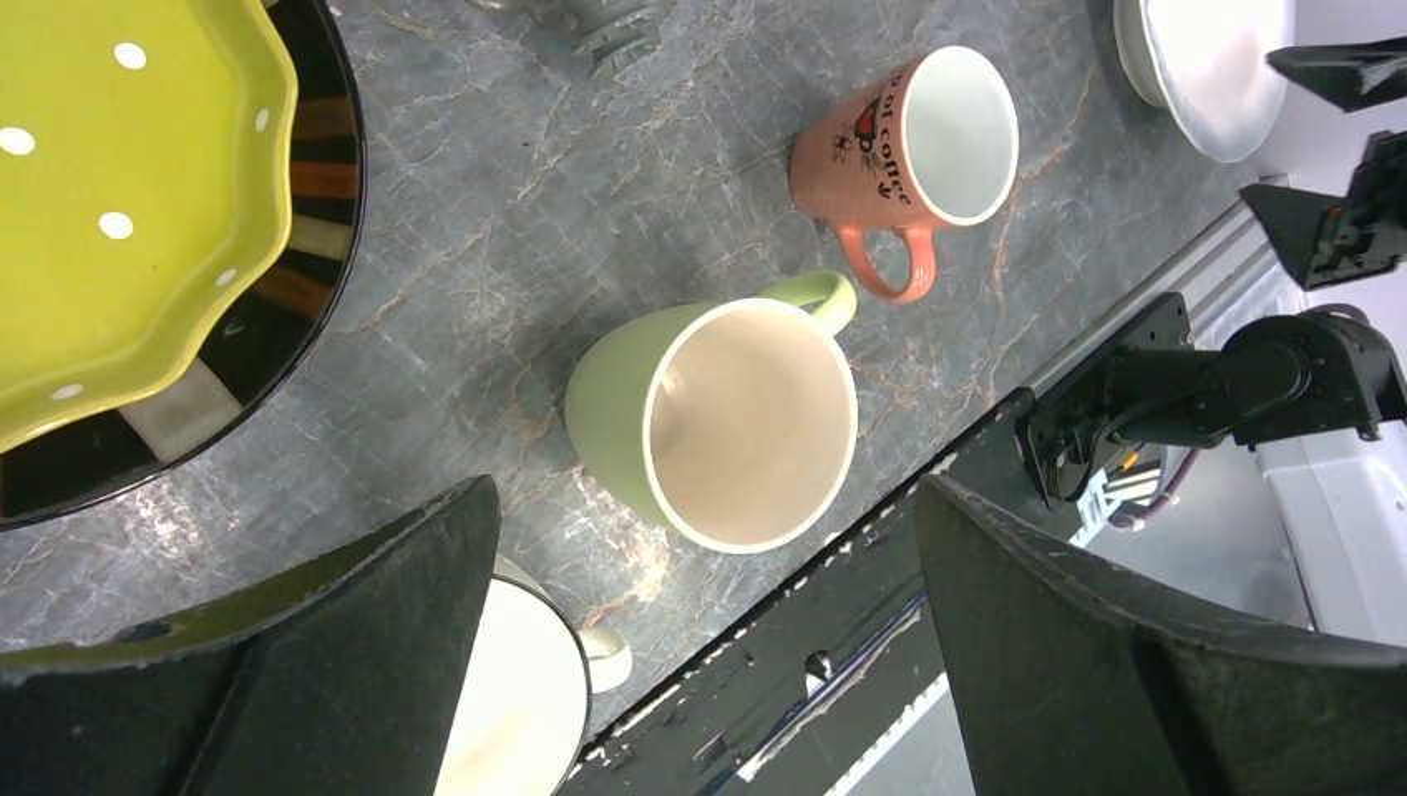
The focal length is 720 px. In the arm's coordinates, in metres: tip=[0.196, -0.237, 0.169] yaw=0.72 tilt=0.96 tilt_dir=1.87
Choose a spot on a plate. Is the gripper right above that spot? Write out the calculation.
Plate: pixel (148, 87)
Where the gripper would land: (509, 434)
Offset right in the picture ≈ -0.108 m
Offset up in the picture ≈ 0.107 m
Picture right, in the arm's axes = (cos(yaw), sin(yaw)) = (cos(0.72), sin(0.72)) = (0.752, 0.659)
Picture up, in the arm's axes = (-sin(yaw), cos(yaw)) = (-0.659, 0.752)
Move = offset right × picture right + offset up × picture up = -0.108 × (0.752, 0.659) + 0.107 × (-0.659, 0.752) = (-0.152, 0.009) m
Goal = tip + move = (0.196, -0.237) + (-0.152, 0.009) = (0.044, -0.228) m
Distance to move = √((-0.152)² + 0.009²) = 0.152 m
Lined up (within 0.02 m)? 0.152 ≥ 0.02, so no
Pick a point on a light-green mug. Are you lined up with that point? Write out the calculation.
Light-green mug: pixel (710, 390)
Where the gripper would land: (509, 434)
Offset right in the picture ≈ 0.078 m
Offset up in the picture ≈ 0.016 m
Picture right, in the arm's axes = (cos(yaw), sin(yaw)) = (cos(0.72), sin(0.72)) = (0.752, 0.659)
Picture up, in the arm's axes = (-sin(yaw), cos(yaw)) = (-0.659, 0.752)
Move = offset right × picture right + offset up × picture up = 0.078 × (0.752, 0.659) + 0.016 × (-0.659, 0.752) = (0.048, 0.063) m
Goal = tip + move = (0.196, -0.237) + (0.048, 0.063) = (0.244, -0.174) m
Distance to move = √(0.048² + 0.063²) = 0.079 m
Lined up (within 0.02 m)? 0.079 ≥ 0.02, so no
